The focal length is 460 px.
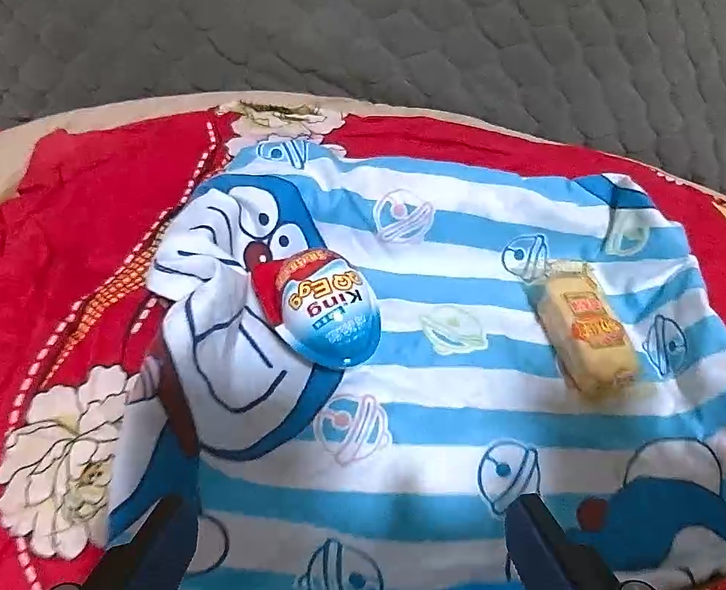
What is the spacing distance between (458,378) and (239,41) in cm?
40.2

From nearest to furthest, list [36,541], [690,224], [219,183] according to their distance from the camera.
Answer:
[36,541]
[219,183]
[690,224]

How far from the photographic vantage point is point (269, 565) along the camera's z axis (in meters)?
0.159

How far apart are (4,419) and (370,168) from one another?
25.4 cm

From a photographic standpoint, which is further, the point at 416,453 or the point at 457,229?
the point at 457,229

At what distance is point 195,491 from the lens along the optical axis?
177 millimetres

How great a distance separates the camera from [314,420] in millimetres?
208

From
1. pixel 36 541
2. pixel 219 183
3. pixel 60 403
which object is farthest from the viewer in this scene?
pixel 219 183

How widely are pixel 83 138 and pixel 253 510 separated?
1.183 ft

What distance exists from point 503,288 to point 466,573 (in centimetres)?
16.6

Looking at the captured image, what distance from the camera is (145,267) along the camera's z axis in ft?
0.855

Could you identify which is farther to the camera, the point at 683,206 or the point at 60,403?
the point at 683,206

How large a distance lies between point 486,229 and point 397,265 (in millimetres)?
61

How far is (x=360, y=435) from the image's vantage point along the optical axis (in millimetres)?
205

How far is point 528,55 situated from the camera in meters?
0.513

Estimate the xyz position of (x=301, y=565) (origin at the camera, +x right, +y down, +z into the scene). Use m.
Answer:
(-0.025, 0.107, 0.160)

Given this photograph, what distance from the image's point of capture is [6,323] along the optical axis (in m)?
0.220

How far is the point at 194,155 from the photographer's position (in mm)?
344

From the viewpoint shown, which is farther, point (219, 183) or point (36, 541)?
point (219, 183)

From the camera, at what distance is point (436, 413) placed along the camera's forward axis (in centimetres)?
21.5

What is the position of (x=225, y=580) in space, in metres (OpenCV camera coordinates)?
(-0.055, 0.110, 0.150)

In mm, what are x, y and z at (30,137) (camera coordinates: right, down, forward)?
(-334, -179, 365)

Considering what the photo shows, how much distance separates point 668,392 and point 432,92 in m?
0.454
